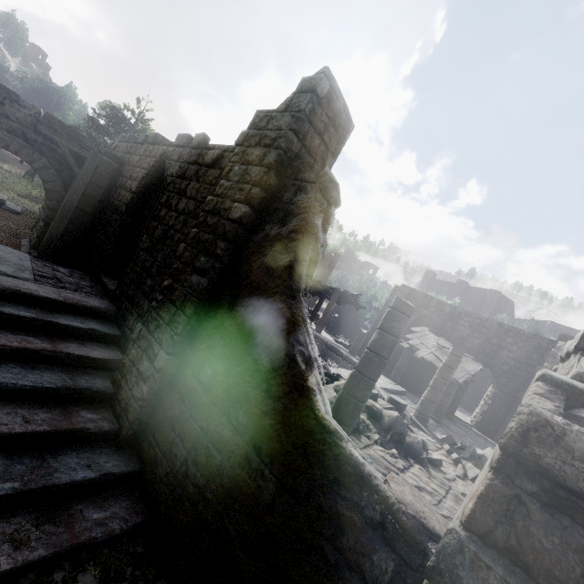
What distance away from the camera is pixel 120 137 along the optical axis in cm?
1165

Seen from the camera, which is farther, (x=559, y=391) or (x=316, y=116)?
(x=316, y=116)

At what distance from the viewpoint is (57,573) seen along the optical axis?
11.2 feet

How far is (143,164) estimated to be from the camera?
919cm

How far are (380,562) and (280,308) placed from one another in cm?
283

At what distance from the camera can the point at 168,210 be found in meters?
7.34

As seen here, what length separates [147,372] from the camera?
16.8 ft

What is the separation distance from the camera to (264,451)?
12.0 ft

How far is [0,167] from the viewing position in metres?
27.9

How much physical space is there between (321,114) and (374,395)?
751 cm

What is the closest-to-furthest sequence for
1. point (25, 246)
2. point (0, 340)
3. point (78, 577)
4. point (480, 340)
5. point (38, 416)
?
1. point (78, 577)
2. point (38, 416)
3. point (0, 340)
4. point (25, 246)
5. point (480, 340)

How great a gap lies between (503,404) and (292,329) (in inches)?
779

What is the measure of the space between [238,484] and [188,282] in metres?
3.27

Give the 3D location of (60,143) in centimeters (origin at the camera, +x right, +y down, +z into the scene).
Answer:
(-666, -427, 841)

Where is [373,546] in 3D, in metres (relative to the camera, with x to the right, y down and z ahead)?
(0.74, 2.31, 2.65)

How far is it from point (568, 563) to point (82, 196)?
1301 centimetres

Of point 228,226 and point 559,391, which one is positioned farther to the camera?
point 228,226

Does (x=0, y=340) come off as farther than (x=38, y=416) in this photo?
Yes

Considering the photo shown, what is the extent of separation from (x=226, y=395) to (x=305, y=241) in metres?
2.55

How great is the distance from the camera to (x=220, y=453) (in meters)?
4.04

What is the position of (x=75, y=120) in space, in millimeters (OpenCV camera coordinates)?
(-25002, -19739, 33688)

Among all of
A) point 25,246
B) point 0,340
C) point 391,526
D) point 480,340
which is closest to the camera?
point 391,526

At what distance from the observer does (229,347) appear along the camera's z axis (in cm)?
452
